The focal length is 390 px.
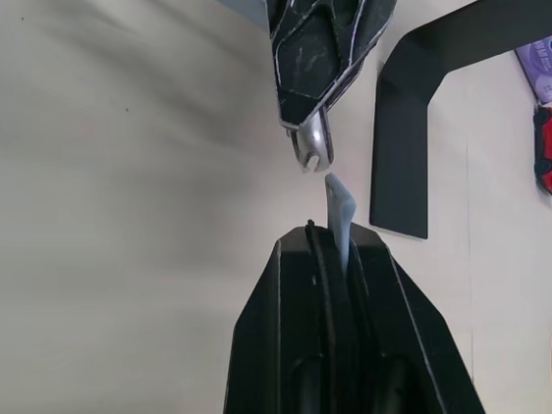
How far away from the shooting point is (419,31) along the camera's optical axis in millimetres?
219

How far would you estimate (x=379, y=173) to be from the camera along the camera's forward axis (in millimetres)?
222

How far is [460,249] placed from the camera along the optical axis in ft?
0.900

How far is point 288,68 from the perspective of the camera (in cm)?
7.4

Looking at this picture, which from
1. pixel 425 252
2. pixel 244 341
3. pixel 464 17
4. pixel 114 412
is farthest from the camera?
pixel 425 252

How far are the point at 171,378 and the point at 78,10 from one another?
0.131 metres

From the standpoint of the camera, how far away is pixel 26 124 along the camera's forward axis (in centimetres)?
11.6

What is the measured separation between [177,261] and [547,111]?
0.438m

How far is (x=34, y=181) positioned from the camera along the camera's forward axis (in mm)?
116

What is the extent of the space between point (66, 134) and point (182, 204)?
1.77 inches

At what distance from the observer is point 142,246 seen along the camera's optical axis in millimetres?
135

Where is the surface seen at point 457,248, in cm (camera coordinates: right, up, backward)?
(12.9, -3.0, -27.2)

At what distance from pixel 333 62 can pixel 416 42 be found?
18.7 centimetres

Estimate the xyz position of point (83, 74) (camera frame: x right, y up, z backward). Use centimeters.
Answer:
(-6.5, 4.5, -12.8)

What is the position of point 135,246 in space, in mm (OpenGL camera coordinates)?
(-48, -14, -133)

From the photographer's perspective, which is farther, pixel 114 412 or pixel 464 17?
pixel 464 17

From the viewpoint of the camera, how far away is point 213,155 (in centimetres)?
15.5

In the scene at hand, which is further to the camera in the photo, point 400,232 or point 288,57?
point 400,232

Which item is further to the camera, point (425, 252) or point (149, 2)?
point (425, 252)

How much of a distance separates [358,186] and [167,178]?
0.111 m

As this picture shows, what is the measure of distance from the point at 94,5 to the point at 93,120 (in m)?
0.042

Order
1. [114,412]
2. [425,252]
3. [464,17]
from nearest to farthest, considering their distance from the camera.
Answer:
[114,412] → [464,17] → [425,252]

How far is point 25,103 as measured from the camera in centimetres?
11.6
